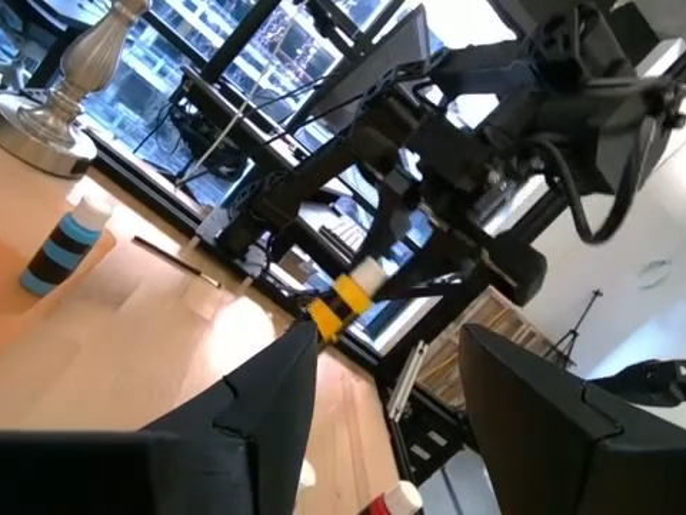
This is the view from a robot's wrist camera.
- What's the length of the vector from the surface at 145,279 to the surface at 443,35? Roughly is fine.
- 346 centimeters
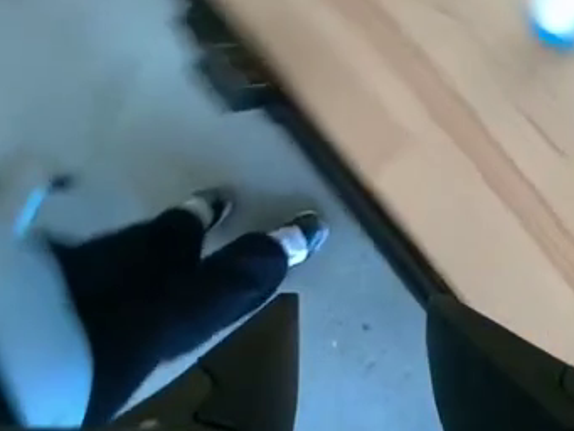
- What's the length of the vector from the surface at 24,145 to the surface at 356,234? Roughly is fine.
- 115 centimeters
